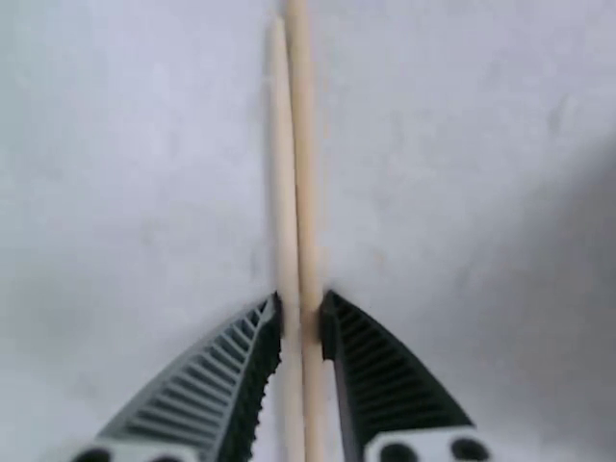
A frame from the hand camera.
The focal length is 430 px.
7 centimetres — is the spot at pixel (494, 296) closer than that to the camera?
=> no
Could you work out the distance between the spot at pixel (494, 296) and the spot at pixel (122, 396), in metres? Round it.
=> 0.12 metres
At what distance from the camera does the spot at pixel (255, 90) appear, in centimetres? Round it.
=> 11 centimetres
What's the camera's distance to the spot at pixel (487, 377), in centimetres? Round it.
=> 13 centimetres
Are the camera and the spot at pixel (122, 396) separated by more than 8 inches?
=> no
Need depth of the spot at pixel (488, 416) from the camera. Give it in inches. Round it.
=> 5 inches
